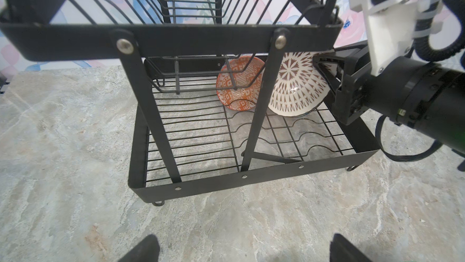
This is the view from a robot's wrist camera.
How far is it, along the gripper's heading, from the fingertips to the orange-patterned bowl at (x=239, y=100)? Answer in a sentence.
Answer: In the gripper's forward direction, the gap from the tips to the orange-patterned bowl measures 34.4cm.
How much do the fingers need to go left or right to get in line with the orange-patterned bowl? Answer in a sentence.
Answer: With respect to the gripper tips, the lateral displacement of the orange-patterned bowl is 0.8cm to the left.
